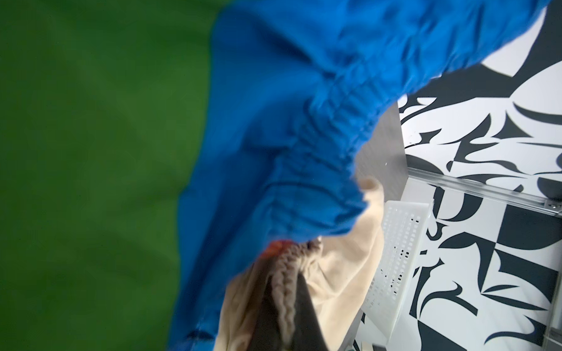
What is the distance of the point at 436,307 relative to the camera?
71.1 cm

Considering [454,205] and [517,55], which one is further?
[454,205]

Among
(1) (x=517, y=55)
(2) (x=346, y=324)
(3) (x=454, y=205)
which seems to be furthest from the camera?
(3) (x=454, y=205)

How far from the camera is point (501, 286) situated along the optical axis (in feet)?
2.108

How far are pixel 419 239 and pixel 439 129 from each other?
10.67 inches

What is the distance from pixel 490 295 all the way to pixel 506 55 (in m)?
0.694

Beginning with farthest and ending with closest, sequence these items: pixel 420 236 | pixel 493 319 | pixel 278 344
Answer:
1. pixel 493 319
2. pixel 420 236
3. pixel 278 344

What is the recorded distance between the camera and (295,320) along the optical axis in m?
0.069

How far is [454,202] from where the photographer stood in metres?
0.764

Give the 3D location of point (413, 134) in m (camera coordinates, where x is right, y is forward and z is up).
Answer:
(0.390, 0.608, 0.112)

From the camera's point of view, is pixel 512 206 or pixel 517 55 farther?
pixel 512 206

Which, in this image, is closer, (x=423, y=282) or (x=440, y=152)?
(x=440, y=152)

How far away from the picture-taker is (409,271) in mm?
486

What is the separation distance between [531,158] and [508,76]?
0.985 feet

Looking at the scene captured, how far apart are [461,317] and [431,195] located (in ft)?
1.242

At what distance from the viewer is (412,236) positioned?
507mm

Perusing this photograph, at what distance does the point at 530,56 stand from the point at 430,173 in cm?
57.1

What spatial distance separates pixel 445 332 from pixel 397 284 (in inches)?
15.42

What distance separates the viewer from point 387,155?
499 millimetres

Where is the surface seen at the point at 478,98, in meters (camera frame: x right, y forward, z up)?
(0.387, 0.401, 0.141)

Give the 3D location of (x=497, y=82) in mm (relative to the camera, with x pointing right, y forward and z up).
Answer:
(375, 353, 151)

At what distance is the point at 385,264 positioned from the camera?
539 mm

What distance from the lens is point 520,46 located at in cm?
29.0
